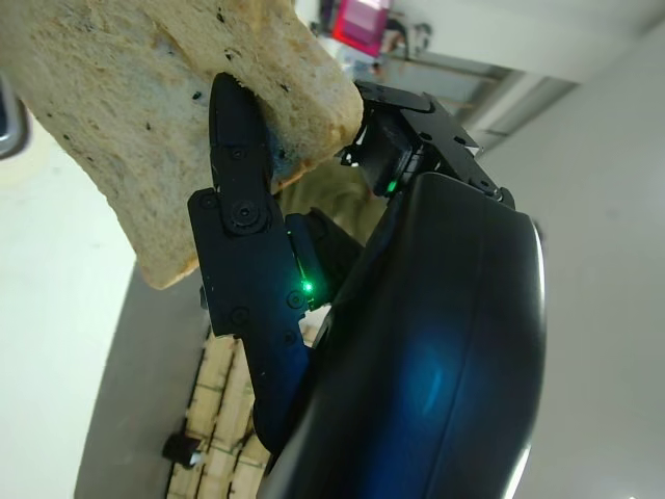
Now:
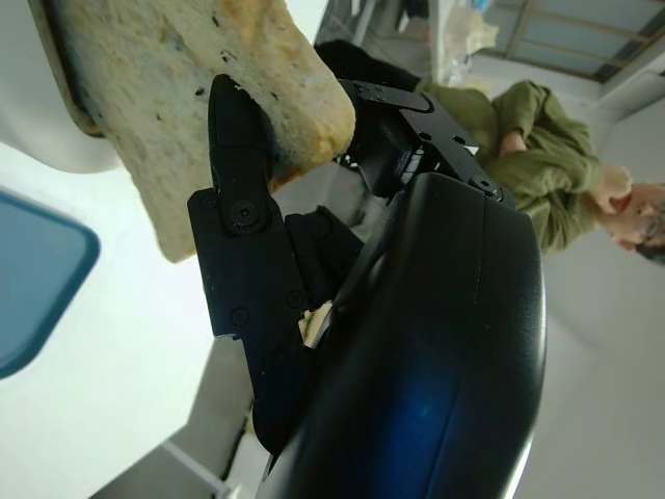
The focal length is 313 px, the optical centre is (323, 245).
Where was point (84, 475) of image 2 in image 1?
out of view
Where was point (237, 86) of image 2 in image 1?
moved
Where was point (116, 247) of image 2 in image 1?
out of view
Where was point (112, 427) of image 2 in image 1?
out of view
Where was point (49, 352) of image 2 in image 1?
out of view
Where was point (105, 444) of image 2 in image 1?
out of view
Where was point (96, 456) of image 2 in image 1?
out of view
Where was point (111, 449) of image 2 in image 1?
out of view
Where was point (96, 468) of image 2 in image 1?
out of view
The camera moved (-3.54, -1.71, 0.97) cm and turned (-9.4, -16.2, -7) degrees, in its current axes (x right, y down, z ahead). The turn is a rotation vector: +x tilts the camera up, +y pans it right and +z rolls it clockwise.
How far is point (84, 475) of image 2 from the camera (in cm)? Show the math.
Match in image 1: out of view, so can't triangulate
Estimated depth ≈ 47.3 cm
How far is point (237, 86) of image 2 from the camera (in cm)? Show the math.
Match in image 1: it moved, so can't triangulate
Estimated depth ≈ 9.1 cm
